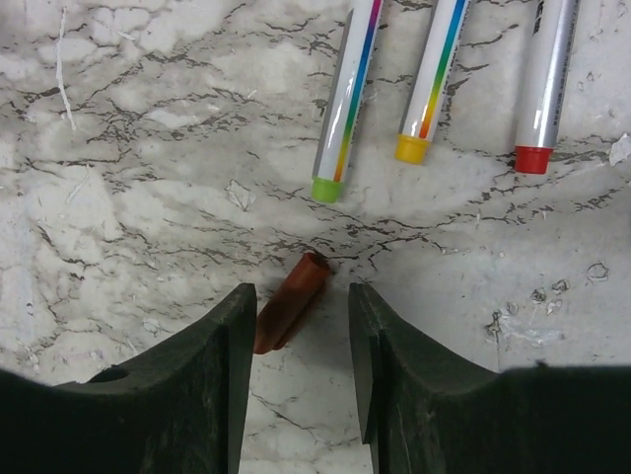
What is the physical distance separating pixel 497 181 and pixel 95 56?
14.9 cm

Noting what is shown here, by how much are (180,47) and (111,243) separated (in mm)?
80

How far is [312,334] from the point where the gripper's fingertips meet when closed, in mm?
20

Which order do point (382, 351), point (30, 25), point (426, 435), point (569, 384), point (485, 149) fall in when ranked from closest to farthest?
point (569, 384) < point (426, 435) < point (382, 351) < point (485, 149) < point (30, 25)

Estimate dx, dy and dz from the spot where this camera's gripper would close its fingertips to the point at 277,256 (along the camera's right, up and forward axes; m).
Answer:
(-0.010, 0.012, 0.008)

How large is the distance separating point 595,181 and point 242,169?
0.114 meters

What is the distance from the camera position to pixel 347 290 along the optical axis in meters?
0.153

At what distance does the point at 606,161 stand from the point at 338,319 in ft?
0.327

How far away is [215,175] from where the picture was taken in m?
0.156

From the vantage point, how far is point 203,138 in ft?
0.506

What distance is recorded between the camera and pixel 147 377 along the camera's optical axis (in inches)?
2.80

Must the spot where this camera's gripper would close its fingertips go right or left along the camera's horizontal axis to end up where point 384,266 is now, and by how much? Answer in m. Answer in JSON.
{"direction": "right", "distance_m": 0.028}

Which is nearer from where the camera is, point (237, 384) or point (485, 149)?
point (237, 384)

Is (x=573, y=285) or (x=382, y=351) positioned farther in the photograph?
(x=573, y=285)

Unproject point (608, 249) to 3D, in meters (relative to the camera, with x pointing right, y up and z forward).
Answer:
(0.091, -0.004, 0.130)

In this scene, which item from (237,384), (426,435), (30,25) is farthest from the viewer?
(30,25)

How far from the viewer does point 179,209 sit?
16.2 centimetres

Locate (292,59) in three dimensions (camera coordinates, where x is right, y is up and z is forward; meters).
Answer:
(-0.008, 0.058, 0.141)

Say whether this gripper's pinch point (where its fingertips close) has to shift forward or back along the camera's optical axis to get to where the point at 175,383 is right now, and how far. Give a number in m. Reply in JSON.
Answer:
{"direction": "back", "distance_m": 0.081}

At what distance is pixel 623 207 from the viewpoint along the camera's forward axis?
126mm

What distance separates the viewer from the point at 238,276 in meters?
0.162

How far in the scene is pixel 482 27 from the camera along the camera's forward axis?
0.413 ft

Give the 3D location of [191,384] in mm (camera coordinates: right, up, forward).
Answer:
(-21, -25, 73)

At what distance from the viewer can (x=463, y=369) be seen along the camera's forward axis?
0.074 m

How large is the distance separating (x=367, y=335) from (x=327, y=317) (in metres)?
0.059

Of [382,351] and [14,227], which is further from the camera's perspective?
[14,227]

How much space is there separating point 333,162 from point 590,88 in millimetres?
78
